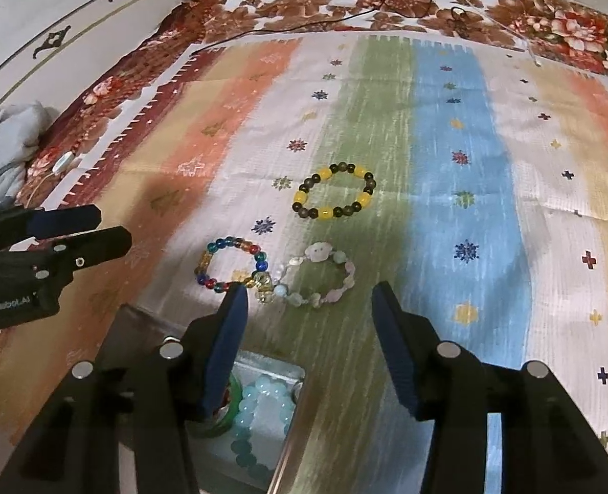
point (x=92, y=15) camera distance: 60.0 centimeters
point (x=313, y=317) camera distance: 24.7 centimeters
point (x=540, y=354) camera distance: 18.5 centimeters
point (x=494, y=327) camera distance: 20.7 centimeters
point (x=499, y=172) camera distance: 28.6 centimeters
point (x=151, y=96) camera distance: 52.6 centimeters
